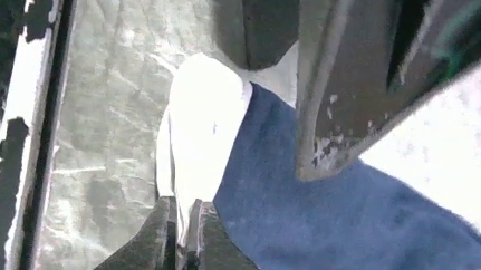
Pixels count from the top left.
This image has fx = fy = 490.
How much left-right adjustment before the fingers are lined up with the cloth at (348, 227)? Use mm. right: 63 mm
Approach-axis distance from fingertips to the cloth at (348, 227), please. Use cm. 2.4 cm
